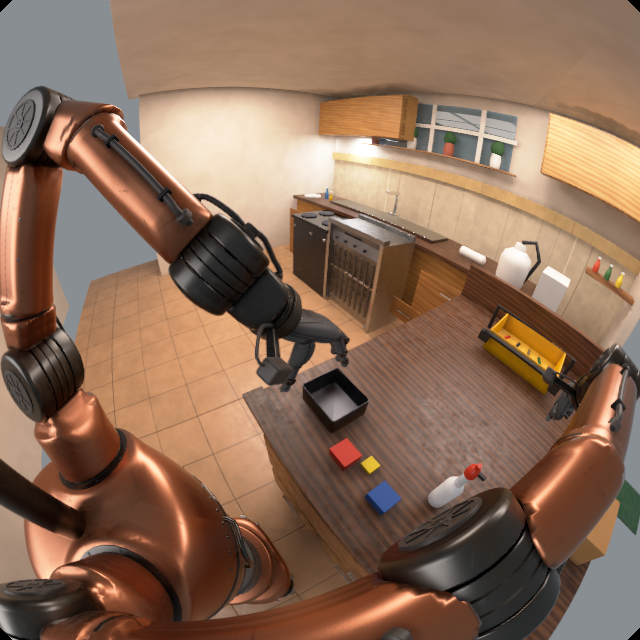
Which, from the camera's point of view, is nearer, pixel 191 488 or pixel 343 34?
pixel 191 488

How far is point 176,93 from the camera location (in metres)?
2.20

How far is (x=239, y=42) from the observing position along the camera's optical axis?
119.0 centimetres

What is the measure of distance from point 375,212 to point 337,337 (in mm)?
3280

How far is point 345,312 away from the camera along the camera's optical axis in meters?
3.01

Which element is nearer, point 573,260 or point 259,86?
point 573,260

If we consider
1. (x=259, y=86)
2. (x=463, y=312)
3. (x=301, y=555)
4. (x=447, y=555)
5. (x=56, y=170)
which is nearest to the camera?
(x=447, y=555)

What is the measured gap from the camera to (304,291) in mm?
3329

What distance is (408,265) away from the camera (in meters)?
2.51

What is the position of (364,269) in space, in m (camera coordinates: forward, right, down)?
(2.546, 0.432, -0.491)

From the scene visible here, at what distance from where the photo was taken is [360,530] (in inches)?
24.00

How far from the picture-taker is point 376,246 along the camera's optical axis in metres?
2.31

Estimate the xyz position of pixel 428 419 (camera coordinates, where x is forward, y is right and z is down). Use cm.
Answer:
(96.7, 43.7, 40.1)

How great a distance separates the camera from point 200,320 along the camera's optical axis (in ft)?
9.01

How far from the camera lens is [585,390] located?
224 millimetres

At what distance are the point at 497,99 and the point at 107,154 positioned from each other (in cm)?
337.0

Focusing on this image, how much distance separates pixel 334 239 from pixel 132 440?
8.758 feet

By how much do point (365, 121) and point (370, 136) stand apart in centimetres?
24.4

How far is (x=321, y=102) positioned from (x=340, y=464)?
474.9 centimetres

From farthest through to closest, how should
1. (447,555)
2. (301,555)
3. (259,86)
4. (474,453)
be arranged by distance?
(259,86)
(301,555)
(474,453)
(447,555)

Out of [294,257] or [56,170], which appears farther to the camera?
[294,257]

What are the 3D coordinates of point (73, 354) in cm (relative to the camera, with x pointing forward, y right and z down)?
(26.4, -35.1, 4.9)

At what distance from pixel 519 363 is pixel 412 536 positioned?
1.44m
